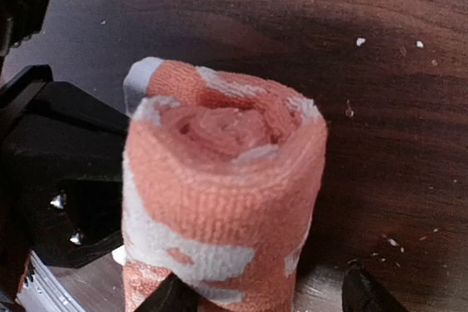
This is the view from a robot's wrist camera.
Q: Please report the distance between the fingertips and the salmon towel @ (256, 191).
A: About 53 mm
